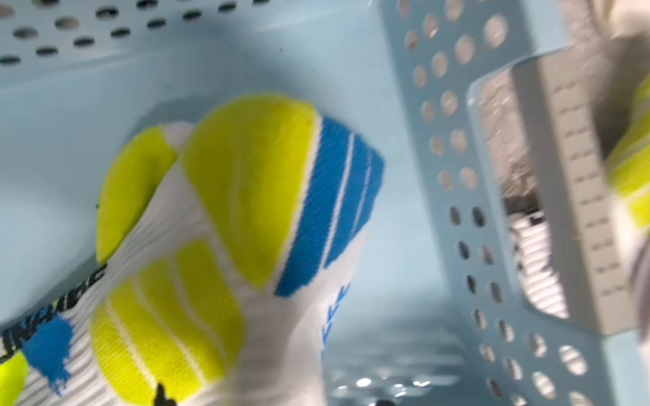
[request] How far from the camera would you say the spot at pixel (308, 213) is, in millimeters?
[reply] roughly 117 mm
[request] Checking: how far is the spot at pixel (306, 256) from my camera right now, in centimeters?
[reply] roughly 11.8 cm
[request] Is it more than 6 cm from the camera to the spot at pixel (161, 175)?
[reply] yep
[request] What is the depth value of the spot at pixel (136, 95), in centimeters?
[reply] roughly 17.6 cm
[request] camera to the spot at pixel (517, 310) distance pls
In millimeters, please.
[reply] roughly 161 mm
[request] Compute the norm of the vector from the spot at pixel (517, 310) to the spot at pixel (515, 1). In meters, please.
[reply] roughly 0.101 m
